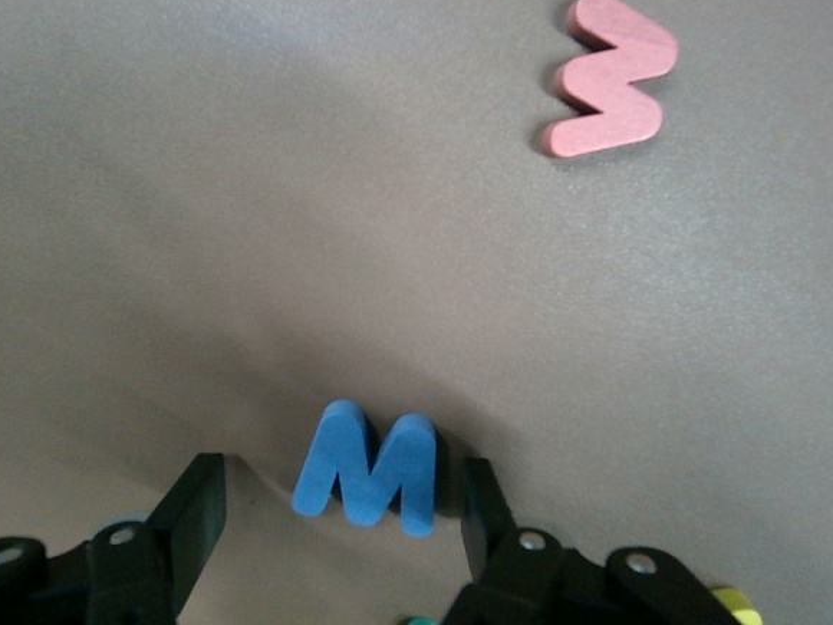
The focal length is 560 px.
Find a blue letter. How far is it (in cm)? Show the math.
Location: (339, 451)
Opposite edges: (307, 454), (434, 478)
Size in pixels = sqrt((434 - 307)**2 + (478 - 454)**2) = 129 px
True size ~ 3.3 cm
Distance = focal length * true size / size in pixels = 560 * 3.3 / 129 = 14.3 cm
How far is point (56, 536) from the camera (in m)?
0.160
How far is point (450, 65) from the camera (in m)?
0.129
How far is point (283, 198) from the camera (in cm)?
13.7
